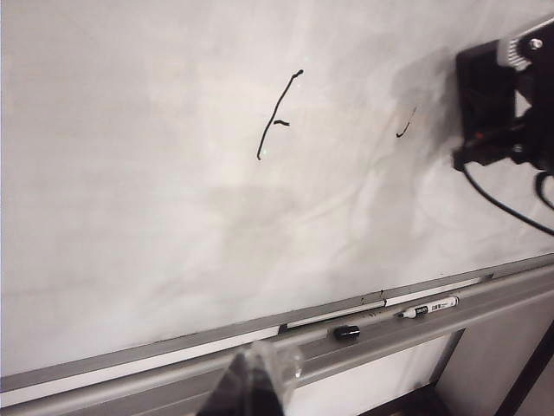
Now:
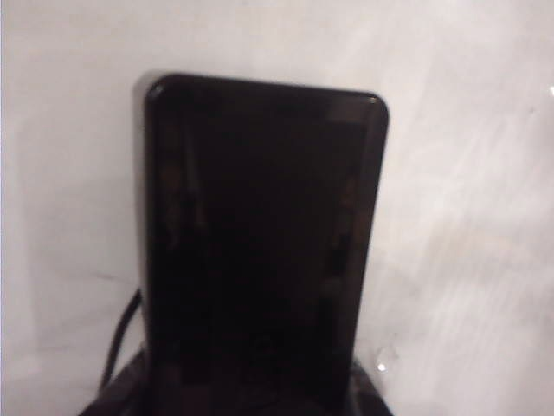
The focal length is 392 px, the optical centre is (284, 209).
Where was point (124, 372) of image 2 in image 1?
on the gripper
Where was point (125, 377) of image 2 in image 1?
on the gripper
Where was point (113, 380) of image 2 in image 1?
on the gripper
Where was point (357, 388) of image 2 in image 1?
on the gripper
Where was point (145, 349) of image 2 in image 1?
on the gripper
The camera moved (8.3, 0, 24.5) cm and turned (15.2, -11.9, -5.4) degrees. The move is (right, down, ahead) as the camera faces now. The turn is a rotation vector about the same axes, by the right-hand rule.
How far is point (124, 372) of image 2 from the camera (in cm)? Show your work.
Same point in image 1: it moves with the camera, so can't triangulate
Estimated depth: about 8.4 cm
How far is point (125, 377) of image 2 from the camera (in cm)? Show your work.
Same point in image 1: it moves with the camera, so can't triangulate
Estimated depth: about 8.3 cm
